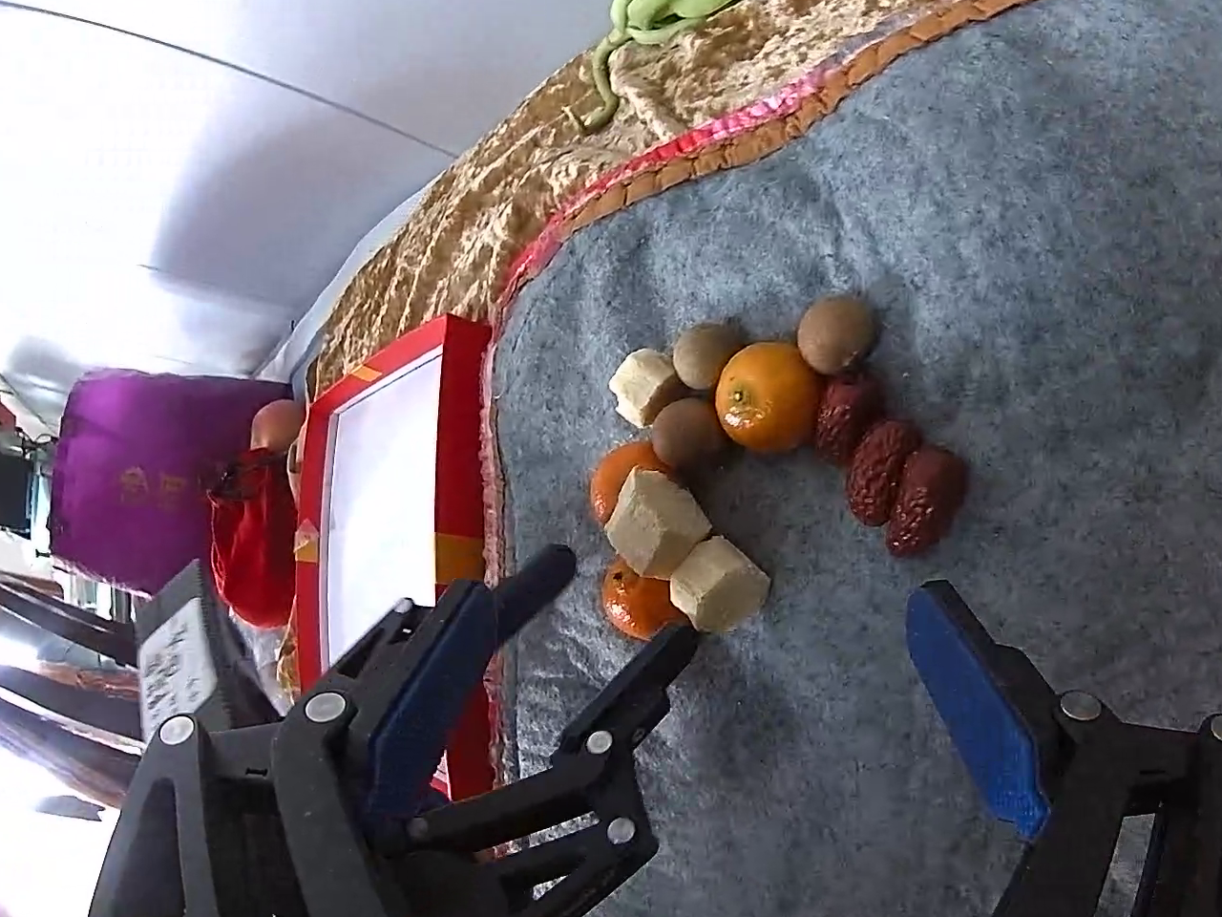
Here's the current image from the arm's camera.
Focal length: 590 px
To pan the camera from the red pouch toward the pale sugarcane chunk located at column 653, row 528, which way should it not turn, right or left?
Left.
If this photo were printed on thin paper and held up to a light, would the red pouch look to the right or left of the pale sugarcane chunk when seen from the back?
Right.
